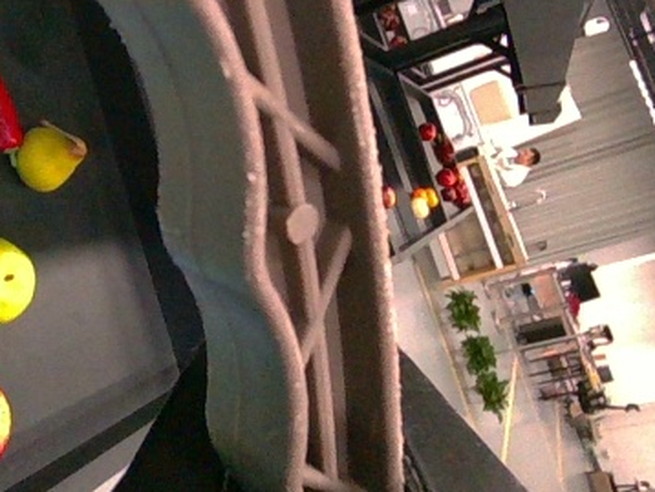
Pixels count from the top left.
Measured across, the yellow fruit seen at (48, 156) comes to 2.4 in.
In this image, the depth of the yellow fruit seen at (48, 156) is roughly 30.8 in.
